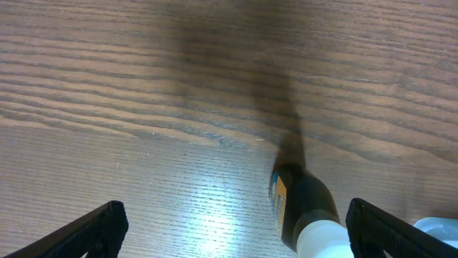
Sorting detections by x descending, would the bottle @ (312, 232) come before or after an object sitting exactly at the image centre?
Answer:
before
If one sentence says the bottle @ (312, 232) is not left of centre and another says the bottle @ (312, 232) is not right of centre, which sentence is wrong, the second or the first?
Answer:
the second
